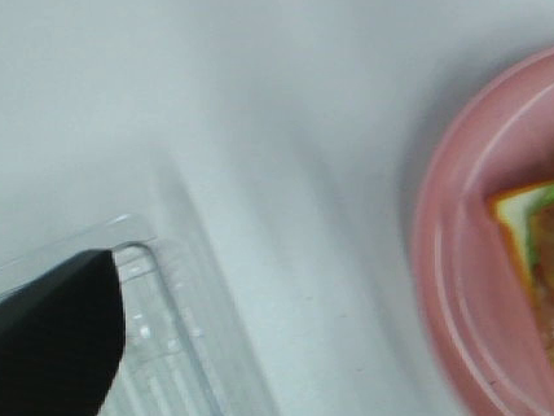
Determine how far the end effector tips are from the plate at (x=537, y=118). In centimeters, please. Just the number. 20.1
